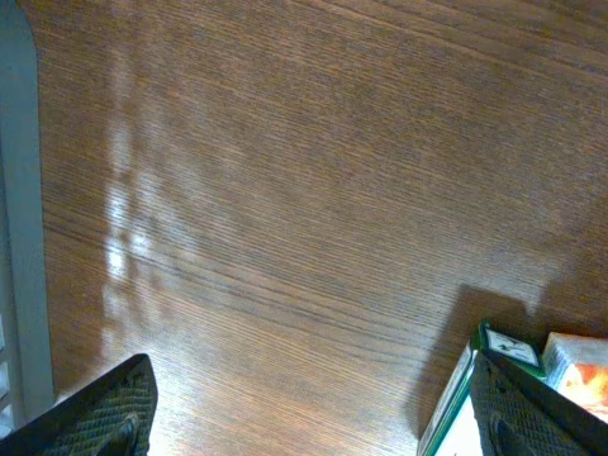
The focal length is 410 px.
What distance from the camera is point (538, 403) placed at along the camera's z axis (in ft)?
0.222

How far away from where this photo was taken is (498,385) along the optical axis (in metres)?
0.081

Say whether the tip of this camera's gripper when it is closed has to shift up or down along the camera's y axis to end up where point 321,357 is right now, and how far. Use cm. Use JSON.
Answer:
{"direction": "down", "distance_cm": 4.4}

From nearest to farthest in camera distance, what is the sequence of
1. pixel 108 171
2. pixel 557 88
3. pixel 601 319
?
1. pixel 557 88
2. pixel 601 319
3. pixel 108 171

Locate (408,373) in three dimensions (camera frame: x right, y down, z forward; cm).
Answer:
(6.0, 8.3, 23.4)

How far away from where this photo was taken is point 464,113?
0.582ft

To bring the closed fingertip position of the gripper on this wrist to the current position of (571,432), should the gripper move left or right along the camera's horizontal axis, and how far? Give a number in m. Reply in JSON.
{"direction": "right", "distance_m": 0.038}

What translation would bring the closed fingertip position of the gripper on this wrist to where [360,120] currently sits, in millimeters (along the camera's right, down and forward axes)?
(24, -84, 95)

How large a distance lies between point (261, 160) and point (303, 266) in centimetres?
6.2

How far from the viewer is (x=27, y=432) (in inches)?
2.45

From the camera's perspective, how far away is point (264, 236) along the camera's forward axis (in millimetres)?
226

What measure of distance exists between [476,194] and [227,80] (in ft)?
0.429

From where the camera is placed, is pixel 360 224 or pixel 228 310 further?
pixel 228 310

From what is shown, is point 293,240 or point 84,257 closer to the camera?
point 293,240

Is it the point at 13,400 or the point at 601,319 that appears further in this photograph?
the point at 13,400

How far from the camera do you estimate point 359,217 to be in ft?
0.681

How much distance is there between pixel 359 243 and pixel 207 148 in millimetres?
93

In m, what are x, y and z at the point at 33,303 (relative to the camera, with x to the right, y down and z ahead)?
(-0.179, 0.050, 0.275)

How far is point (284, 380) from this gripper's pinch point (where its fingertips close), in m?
0.178

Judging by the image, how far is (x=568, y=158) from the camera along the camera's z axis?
0.173 meters

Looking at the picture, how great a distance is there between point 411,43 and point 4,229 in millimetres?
228

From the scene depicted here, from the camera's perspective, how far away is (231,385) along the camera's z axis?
275 mm

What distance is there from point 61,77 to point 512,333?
10.83 inches

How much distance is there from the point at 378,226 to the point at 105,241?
16.8cm

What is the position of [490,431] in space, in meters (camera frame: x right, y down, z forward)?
(0.040, 0.043, 0.085)

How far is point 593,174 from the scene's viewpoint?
172 mm

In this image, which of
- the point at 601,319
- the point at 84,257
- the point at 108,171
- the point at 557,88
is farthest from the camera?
the point at 84,257
